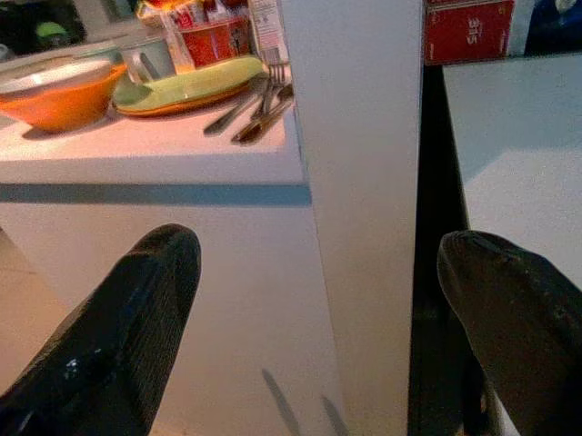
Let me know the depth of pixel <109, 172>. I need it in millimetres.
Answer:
392 millimetres
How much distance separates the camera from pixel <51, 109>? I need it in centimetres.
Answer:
46.5 centimetres
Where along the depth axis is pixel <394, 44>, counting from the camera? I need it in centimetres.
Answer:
23.8 centimetres
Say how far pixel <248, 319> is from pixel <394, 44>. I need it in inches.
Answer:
15.0 inches
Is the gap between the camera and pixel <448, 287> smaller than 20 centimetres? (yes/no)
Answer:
yes
